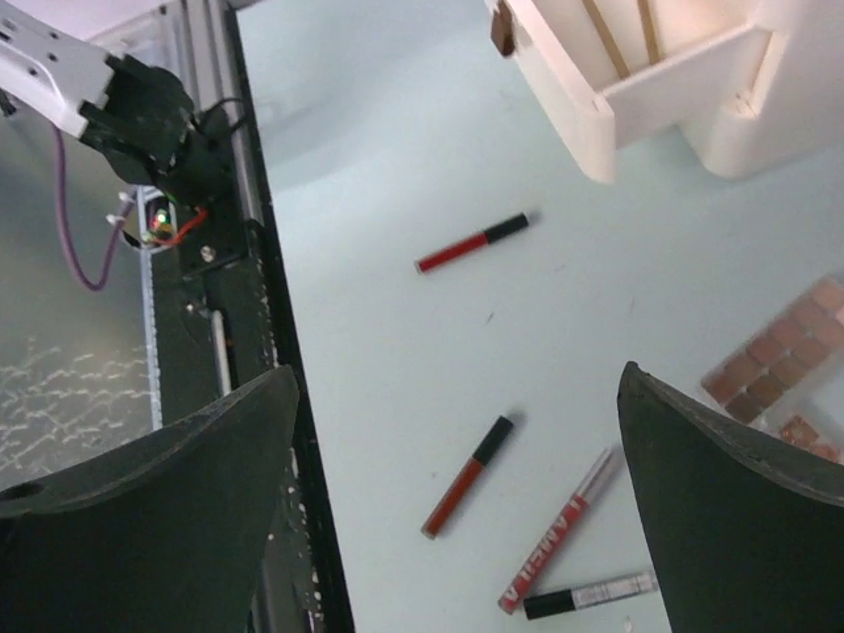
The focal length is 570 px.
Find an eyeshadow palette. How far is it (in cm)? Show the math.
Position in the image: (827, 322)
Opposite edges: (767, 325), (810, 375)
Span in pixels = √((810 - 767)² + (375 - 325)²) = 66 px
Physical span ≈ 4.5 cm
Depth = focal length · physical span / span in pixels = 570 · 4.5 / 66 = 38.9 cm
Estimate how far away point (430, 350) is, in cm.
47.4
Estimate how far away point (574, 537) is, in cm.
40.1
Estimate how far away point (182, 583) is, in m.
0.087
